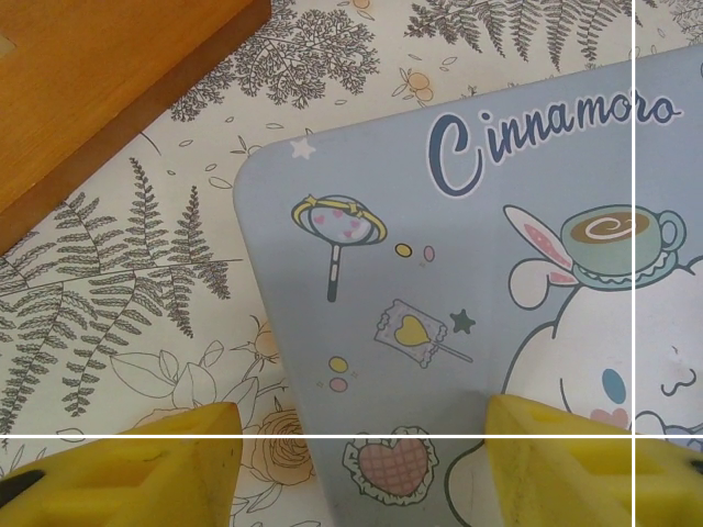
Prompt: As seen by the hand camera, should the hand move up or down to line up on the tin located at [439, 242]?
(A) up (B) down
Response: A

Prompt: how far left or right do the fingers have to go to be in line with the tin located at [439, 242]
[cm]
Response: 1.9 cm to the right

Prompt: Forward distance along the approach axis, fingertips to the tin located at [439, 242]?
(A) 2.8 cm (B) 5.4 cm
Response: A

